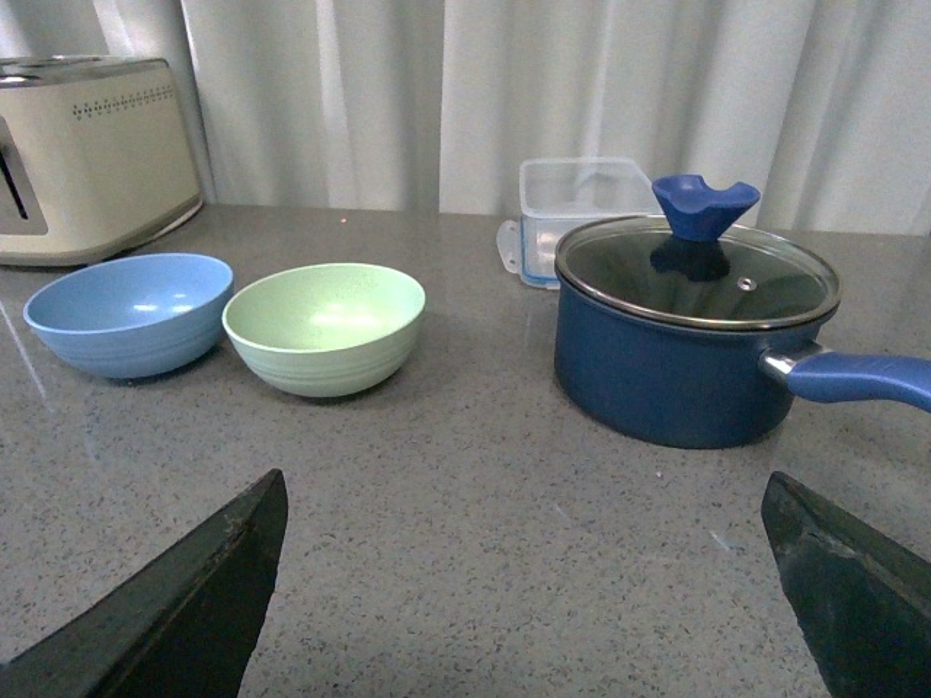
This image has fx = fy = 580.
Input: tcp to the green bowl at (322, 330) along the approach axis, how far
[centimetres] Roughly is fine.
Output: 32 centimetres
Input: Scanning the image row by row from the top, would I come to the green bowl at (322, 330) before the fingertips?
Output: Yes
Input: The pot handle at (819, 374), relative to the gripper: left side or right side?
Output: Right
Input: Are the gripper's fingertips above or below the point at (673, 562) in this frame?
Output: Above
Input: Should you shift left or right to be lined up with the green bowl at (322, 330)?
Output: Left
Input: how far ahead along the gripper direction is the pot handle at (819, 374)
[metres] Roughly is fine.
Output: 0.16 metres
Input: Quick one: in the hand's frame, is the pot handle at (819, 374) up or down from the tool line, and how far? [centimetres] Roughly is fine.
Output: Down 8 centimetres
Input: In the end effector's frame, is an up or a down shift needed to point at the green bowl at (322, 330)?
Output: Down
